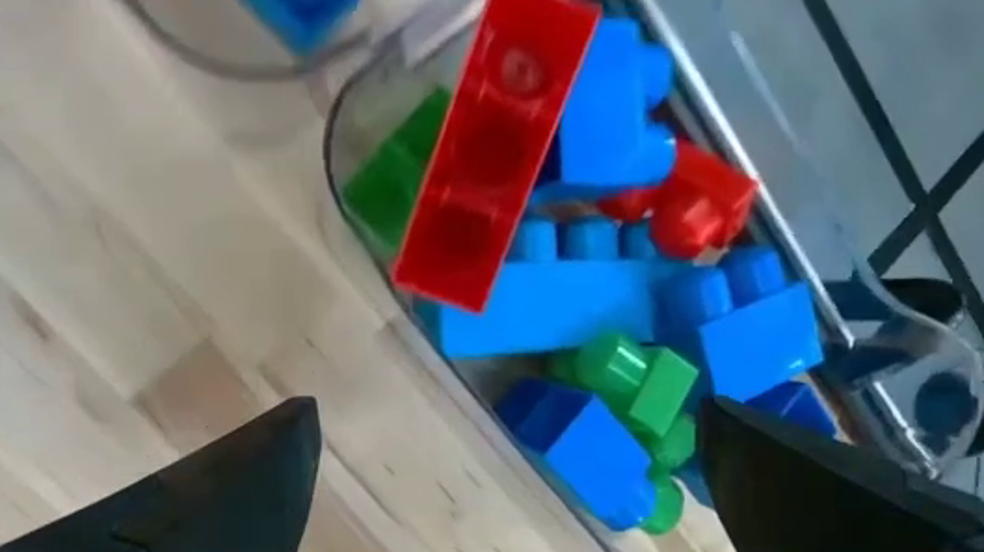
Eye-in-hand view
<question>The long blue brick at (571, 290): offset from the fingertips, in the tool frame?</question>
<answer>right 1.5 inches, then down 1.0 inches, then forward 6.0 inches</answer>
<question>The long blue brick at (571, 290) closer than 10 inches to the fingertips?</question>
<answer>yes</answer>
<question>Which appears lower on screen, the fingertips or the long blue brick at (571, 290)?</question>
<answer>the fingertips</answer>
